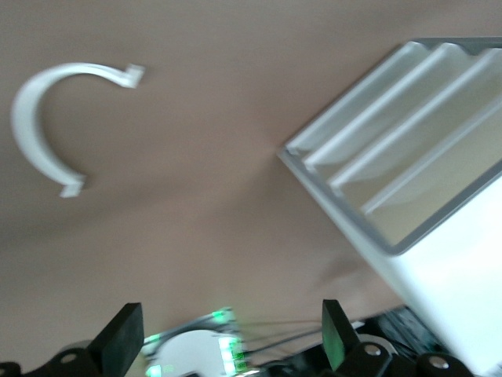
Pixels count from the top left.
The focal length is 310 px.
In this picture, how far from the camera is the white curved clip?
Depth: 366 mm.
How big is the sideways gap from the hand to the white curved clip, and which way?
About 266 mm to the left, I think.
